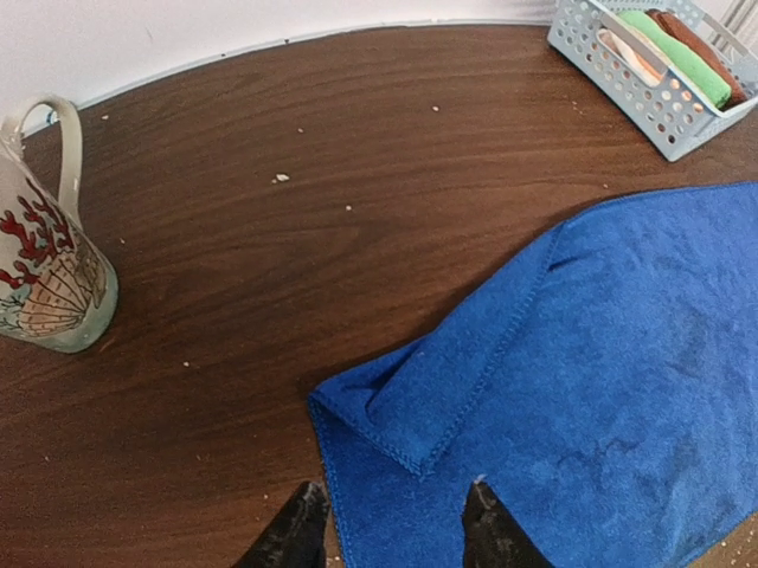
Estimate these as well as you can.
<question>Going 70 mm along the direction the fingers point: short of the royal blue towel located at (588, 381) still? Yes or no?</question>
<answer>Yes</answer>
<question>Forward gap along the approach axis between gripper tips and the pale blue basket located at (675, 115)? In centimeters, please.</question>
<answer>About 25.3 cm</answer>
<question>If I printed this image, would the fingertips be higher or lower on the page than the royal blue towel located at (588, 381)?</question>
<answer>Lower</answer>
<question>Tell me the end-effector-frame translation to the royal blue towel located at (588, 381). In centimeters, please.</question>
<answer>Right 12.3 cm, down 5.5 cm, forward 12.1 cm</answer>
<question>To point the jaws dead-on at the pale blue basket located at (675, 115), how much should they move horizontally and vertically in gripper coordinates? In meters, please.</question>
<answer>Right 0.255 m, up 0.124 m</answer>
